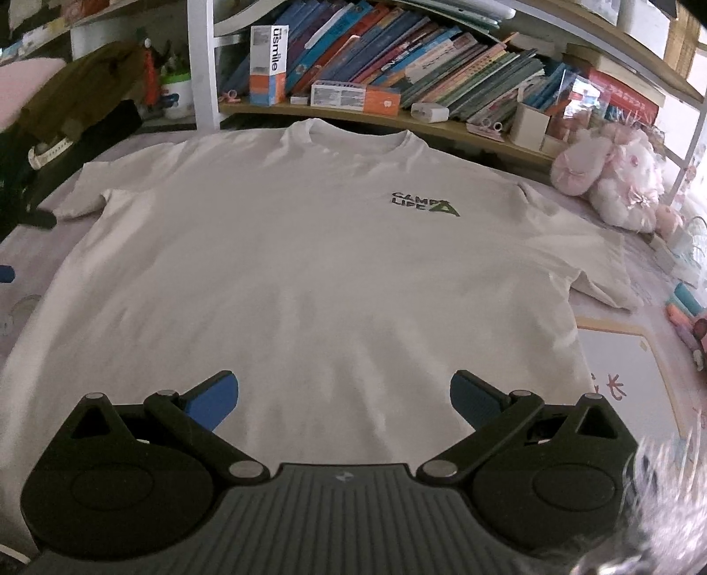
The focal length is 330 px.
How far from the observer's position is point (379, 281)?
0.870ft

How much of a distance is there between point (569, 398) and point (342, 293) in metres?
0.194

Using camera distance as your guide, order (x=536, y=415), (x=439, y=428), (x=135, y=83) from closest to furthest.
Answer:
(x=536, y=415)
(x=439, y=428)
(x=135, y=83)

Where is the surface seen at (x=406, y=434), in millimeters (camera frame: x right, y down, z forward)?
(38, 83, 180)

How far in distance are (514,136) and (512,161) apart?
5.8cm

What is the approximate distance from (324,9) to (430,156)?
32.2 cm

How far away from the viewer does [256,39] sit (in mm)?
395

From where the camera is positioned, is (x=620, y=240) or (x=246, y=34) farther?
(x=246, y=34)

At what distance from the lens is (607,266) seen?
0.321 m

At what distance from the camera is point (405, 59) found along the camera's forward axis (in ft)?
1.465

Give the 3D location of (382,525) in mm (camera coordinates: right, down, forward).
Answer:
(6, 36, 43)

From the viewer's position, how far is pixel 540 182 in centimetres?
51.7

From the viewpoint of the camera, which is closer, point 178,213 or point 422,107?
point 178,213

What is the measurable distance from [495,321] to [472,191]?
0.217m

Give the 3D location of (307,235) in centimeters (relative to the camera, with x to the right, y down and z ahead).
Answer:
(-3.1, -5.3, 29.9)

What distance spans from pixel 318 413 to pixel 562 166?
535 mm

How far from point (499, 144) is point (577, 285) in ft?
1.002

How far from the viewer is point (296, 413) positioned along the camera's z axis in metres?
0.185

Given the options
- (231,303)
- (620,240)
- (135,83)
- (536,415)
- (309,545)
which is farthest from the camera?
(135,83)

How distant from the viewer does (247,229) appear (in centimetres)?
30.1

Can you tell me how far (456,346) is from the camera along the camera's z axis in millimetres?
227

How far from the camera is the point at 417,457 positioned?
0.170 meters

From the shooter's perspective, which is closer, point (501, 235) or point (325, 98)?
point (501, 235)
